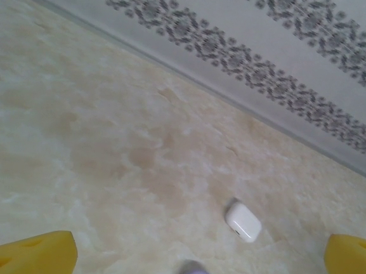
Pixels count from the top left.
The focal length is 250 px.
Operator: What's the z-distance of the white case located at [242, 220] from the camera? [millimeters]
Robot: 377
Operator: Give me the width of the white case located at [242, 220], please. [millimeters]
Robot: 59
